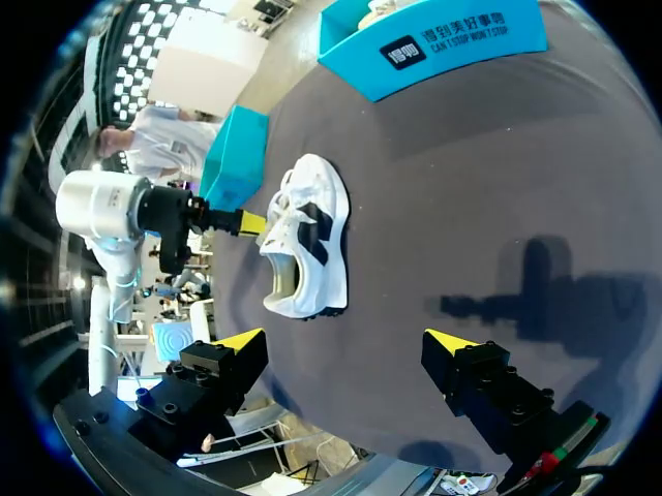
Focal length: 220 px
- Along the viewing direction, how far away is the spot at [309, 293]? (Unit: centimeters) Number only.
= 30.7
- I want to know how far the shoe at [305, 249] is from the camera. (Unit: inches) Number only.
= 12.2
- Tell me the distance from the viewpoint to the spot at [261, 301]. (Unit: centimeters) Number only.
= 55.5
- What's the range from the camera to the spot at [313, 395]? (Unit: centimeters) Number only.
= 39.8
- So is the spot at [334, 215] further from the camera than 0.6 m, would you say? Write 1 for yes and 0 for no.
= 0
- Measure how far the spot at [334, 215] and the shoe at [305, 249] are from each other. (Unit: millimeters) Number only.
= 80
